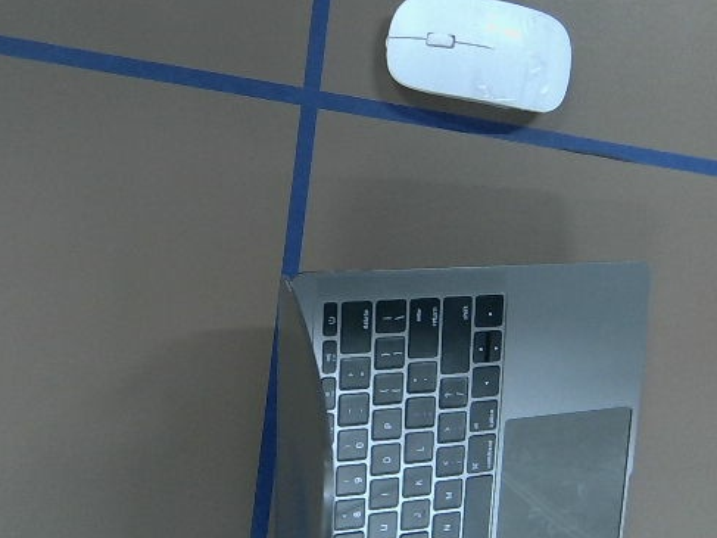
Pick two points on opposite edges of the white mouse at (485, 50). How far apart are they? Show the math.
Actual size ≈ 10.9 cm
Opposite edges: (389, 32), (570, 66)
Apparent size = √((570 - 389)² + (66 - 32)²) = 184 px
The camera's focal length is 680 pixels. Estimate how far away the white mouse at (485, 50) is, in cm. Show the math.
Depth = focal length · actual size / apparent size = 680 · 10.9 / 184 = 40.3 cm
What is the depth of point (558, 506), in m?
0.35
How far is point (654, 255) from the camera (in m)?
0.43
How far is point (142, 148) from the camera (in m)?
0.38
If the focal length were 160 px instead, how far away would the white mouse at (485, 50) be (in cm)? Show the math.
Depth = focal length · actual size / apparent size = 160 · 10.9 / 184 = 9.5 cm
